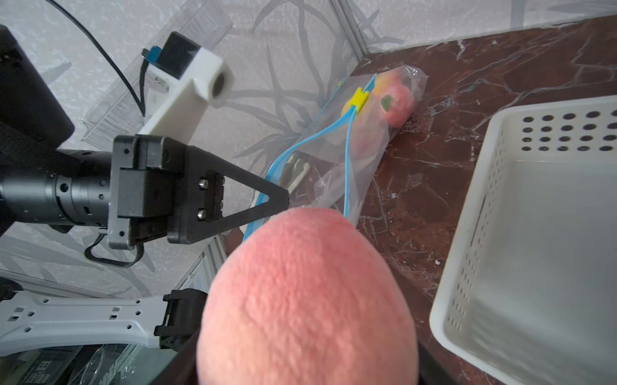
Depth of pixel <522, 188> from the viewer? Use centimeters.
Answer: 26.9 centimeters
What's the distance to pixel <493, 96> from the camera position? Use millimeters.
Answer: 355 millimeters
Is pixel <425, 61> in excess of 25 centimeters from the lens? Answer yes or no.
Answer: Yes
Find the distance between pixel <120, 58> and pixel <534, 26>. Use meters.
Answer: 0.800 meters
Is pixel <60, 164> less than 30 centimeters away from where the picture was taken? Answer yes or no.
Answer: Yes
